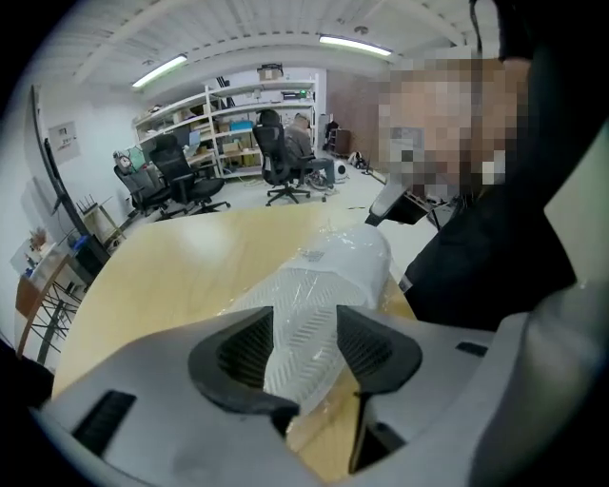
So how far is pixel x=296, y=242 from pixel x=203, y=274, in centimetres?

Approx. 15.4cm.

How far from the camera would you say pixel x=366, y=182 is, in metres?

Approx. 2.821m.

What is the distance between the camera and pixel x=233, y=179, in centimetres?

Approx. 297.1cm.

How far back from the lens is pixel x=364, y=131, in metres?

Approx. 3.576m.

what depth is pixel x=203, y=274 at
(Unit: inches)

Approx. 7.2in.

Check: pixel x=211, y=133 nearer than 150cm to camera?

No.

